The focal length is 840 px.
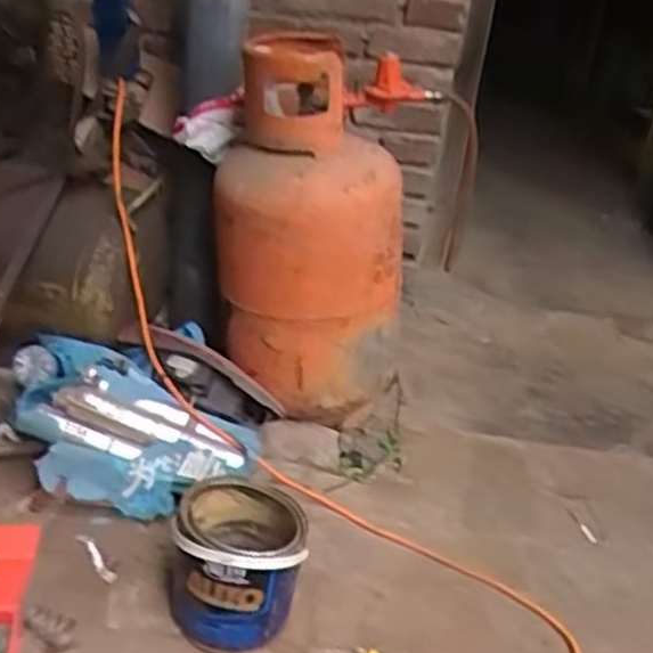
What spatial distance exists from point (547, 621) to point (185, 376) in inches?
25.34

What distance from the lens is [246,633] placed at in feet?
3.35

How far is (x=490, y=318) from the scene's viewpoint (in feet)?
6.02

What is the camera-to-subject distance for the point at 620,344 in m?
1.80

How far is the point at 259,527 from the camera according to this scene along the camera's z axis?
3.743ft

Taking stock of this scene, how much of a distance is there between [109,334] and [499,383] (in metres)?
0.78

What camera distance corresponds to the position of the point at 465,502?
1.36 meters

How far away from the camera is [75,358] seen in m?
1.33

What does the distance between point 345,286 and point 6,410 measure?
2.052ft

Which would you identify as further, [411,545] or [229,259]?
[229,259]

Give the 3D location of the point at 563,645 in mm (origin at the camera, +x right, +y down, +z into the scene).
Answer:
(311, 419, 1104)

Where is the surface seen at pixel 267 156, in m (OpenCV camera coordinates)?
(-0.089, -0.255, 1.257)

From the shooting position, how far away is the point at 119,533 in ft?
4.04

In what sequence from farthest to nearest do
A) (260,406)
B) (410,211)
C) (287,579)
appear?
1. (410,211)
2. (260,406)
3. (287,579)

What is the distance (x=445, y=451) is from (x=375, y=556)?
33.1 cm

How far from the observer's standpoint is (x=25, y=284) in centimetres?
135.0

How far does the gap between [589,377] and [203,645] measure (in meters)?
1.00

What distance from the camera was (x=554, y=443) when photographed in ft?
5.00

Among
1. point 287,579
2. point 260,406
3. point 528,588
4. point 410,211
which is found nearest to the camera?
point 287,579

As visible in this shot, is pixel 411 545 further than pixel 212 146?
No

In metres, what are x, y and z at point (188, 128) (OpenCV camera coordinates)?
(-0.239, -0.343, 1.448)

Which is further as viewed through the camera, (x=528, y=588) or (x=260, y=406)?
(x=260, y=406)

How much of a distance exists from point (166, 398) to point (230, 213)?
314mm
